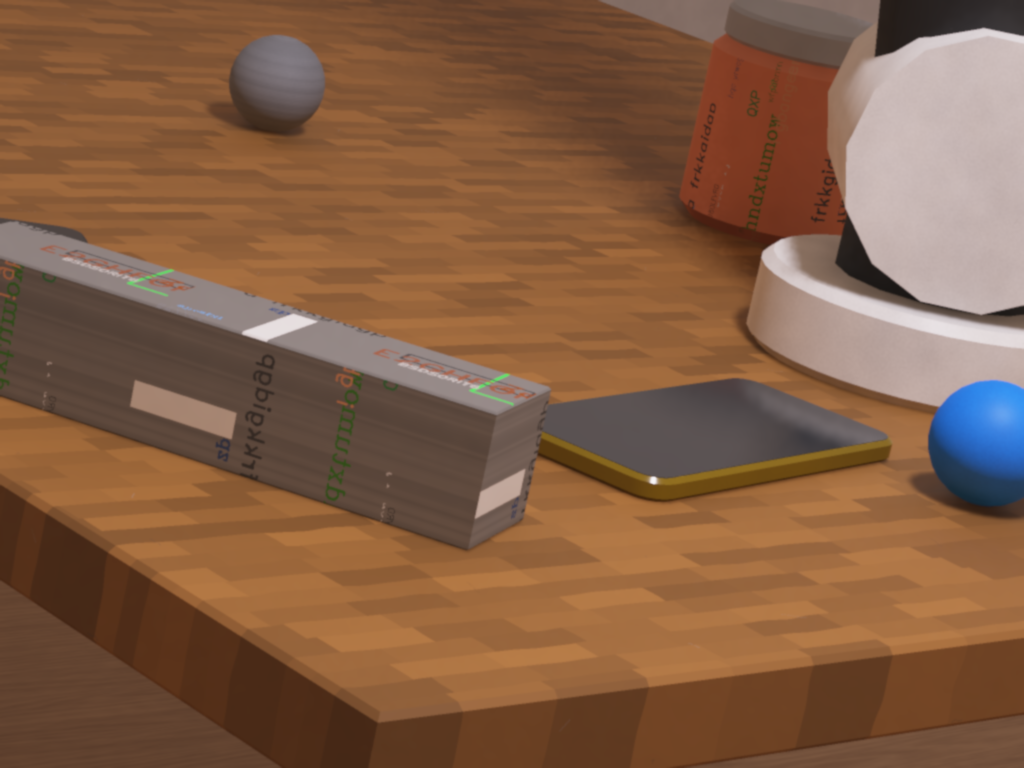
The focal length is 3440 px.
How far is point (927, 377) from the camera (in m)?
1.285
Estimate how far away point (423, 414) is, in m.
1.017
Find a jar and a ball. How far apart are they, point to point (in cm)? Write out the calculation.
Jar: at (769, 123), depth: about 150.3 cm
Ball: at (277, 83), depth: about 151.1 cm
Offset across the image: about 21.6 cm
Depth offset = 151.1 - 150.3 = 0.8 cm
Total distance = sqrt(offset across the image^2 + depth offset^2) = sqrt(21.6^2 + 0.8^2) = 21.6 cm
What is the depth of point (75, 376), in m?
1.059
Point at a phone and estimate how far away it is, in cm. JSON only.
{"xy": [703, 439], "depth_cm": 116.0}
